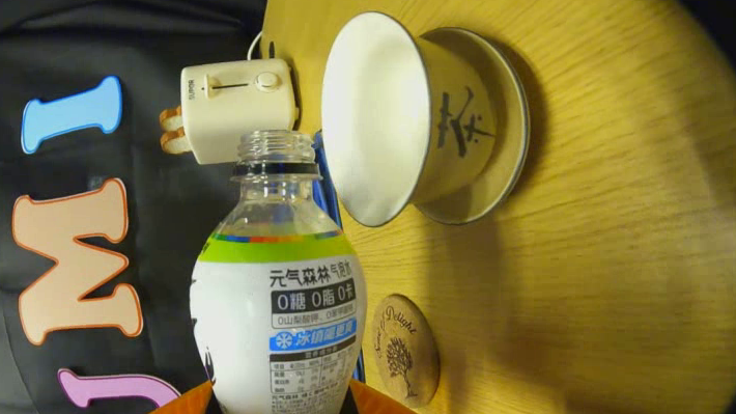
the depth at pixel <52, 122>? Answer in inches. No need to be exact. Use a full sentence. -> Pixel <52, 122> appears at a camera distance of 19 inches.
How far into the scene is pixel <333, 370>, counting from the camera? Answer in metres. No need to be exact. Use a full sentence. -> The range from the camera to pixel <333, 370> is 0.09 metres.
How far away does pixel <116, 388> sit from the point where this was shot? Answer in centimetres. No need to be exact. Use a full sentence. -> Pixel <116, 388> is at a depth of 43 centimetres.
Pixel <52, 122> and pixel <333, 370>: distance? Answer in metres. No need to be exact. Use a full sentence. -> The segment joining pixel <52, 122> and pixel <333, 370> has a length of 0.83 metres.
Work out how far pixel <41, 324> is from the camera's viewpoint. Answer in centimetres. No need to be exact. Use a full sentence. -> Pixel <41, 324> appears at a camera distance of 39 centimetres.
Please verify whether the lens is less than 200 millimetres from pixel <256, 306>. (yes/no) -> Yes
